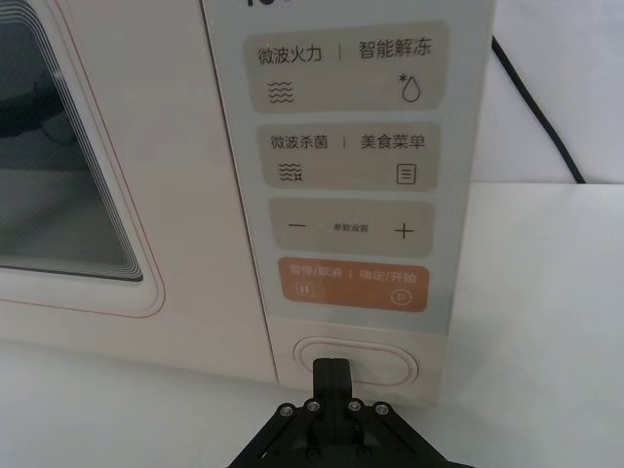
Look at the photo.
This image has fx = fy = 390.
Actual length of the orange key, please.
[1] 123 millimetres
[2] 59 millimetres
[3] 85 millimetres
[4] 179 millimetres
[2] 59 millimetres
What is the distance between the camera and the orange key?
[1] 153 millimetres
[2] 334 millimetres
[1] 153 millimetres
